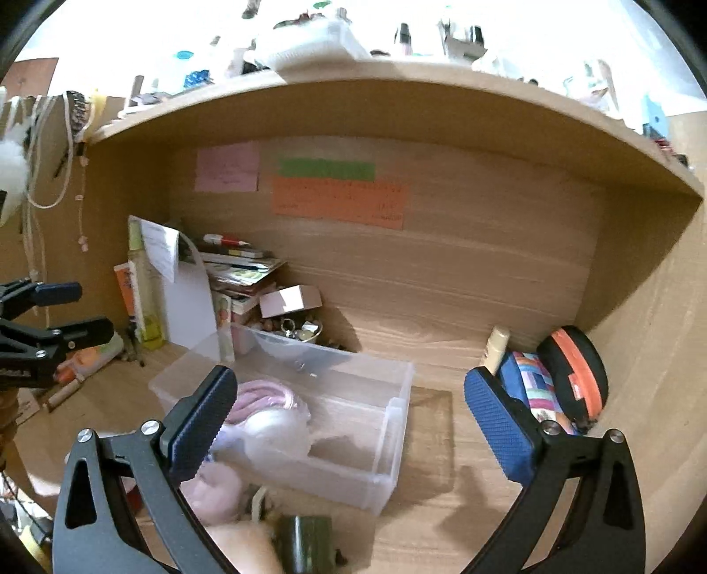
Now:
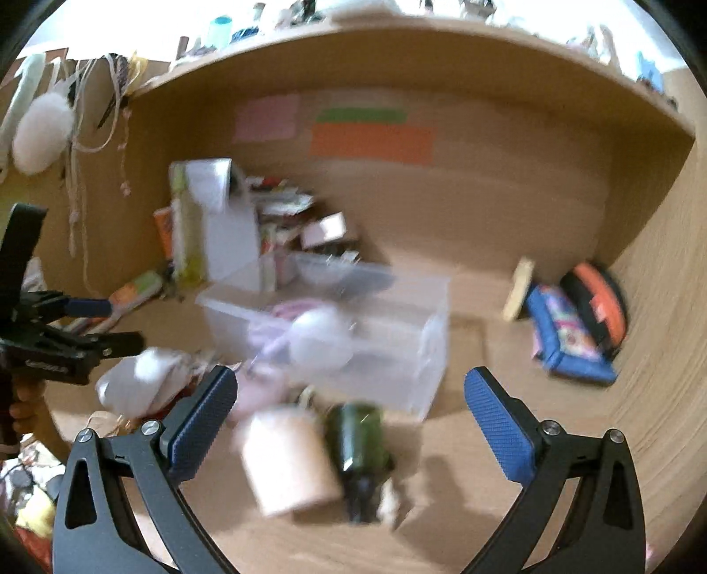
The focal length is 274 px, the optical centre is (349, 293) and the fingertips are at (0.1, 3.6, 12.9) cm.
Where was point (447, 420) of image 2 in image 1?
[404, 514]
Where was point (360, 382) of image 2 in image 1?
[316, 478]
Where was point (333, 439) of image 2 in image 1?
[283, 546]
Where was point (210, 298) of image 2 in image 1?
[163, 389]
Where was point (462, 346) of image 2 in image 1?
[427, 425]
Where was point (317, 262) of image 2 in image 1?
[276, 337]
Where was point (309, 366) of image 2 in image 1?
[264, 460]
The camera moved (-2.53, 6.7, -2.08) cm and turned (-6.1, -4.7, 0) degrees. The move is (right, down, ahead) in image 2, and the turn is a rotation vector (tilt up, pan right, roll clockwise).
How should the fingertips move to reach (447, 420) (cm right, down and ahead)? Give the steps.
In image 1: (404, 514)
Lens distortion: too large to triangulate
Estimated depth ~ 23.3 cm
Right of the camera ~ 9.6 cm
Down from the camera ~ 12.3 cm
From the fingertips = (right, down, depth) - fingertips = (9.6, 12.3, 23.3) - (0.1, 3.6, 12.9) = (9.5, 8.7, 10.4) cm
Is that point where the fingertips would close? no
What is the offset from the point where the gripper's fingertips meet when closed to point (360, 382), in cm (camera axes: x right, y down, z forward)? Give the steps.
In image 1: (316, 478)
Lens distortion: too large to triangulate
Estimated depth ~ 24.0 cm
Right of the camera ~ 1.1 cm
Down from the camera ~ 8.0 cm
From the fingertips = (right, down, depth) - fingertips = (1.1, 8.0, 24.0) - (0.1, 3.6, 12.9) = (1.0, 4.4, 11.1) cm
Is that point where the fingertips would close? no
